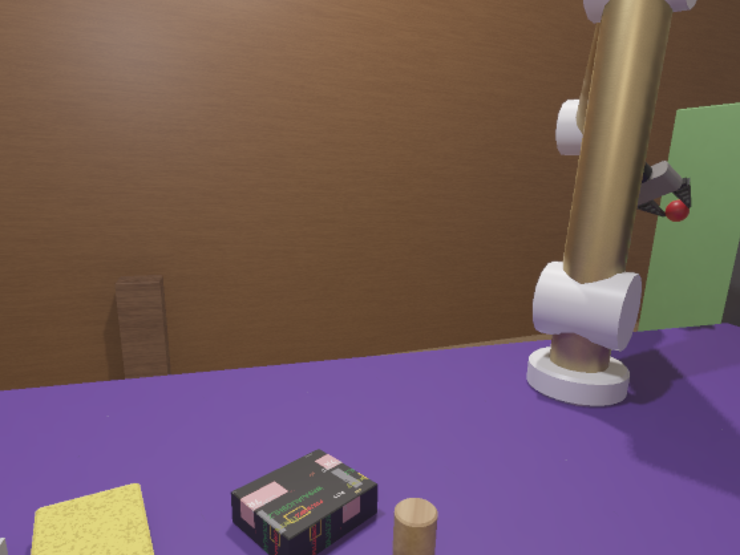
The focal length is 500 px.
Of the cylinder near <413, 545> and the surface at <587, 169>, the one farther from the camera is the surface at <587, 169>.
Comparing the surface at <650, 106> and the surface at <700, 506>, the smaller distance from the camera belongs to the surface at <700, 506>.
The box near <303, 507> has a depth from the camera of 35.4 cm.
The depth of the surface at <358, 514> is 37.2 cm.
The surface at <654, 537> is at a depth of 36.4 cm.
